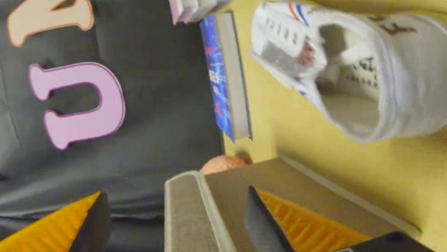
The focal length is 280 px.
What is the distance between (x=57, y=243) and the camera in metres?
0.09

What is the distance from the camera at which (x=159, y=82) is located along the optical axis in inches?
35.78

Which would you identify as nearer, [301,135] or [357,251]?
[357,251]

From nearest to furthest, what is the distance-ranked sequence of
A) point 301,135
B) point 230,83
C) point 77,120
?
point 301,135, point 230,83, point 77,120

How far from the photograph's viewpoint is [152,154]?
0.98m

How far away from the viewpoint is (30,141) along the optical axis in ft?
2.87

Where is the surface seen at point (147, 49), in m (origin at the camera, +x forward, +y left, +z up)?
(0.866, 0.247, 0.285)

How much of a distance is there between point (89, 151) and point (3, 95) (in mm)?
414

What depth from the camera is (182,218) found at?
282 millimetres

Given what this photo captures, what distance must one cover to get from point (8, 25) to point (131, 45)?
48.3 centimetres

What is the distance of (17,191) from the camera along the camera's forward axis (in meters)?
0.92

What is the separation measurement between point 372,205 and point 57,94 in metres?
0.96

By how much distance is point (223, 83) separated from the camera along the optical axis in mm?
549

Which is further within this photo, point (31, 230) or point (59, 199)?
point (59, 199)

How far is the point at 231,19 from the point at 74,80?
626mm

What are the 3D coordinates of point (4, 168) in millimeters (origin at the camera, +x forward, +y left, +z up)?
(884, 863, -237)

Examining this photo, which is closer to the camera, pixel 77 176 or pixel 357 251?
pixel 357 251

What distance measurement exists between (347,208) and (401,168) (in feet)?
0.27

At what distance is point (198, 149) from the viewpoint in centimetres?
100.3

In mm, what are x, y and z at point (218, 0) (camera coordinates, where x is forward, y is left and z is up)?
(458, 3, 254)

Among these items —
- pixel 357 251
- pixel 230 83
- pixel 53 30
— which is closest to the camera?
pixel 357 251

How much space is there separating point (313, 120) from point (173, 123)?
70.2 cm

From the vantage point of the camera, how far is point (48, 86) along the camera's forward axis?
82.9 cm
